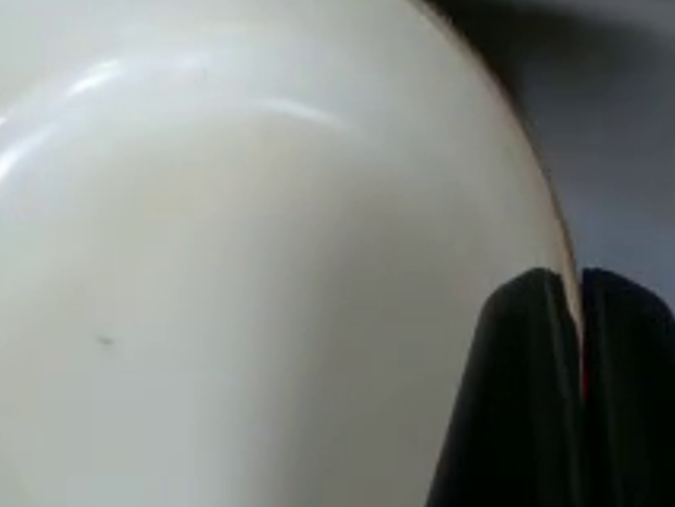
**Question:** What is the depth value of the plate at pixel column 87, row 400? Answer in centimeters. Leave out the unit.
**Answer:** 17.2

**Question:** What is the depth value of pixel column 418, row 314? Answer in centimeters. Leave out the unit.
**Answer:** 15.1

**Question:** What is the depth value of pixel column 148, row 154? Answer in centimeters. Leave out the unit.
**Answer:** 17.4

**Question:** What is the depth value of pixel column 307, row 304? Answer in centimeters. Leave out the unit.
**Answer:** 16.1

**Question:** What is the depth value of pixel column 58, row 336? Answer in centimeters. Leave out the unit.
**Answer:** 17.5

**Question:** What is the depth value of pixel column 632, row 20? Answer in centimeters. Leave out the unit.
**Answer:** 36.2

